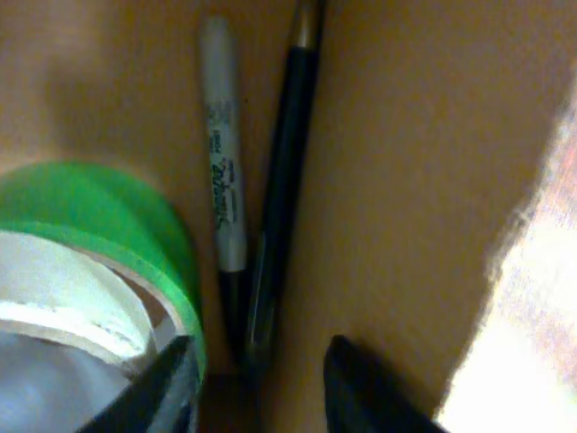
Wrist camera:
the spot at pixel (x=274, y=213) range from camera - 14.7 centimetres
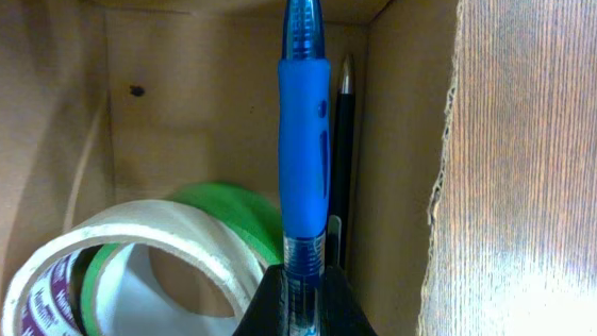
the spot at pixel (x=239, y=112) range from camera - 17.9 centimetres
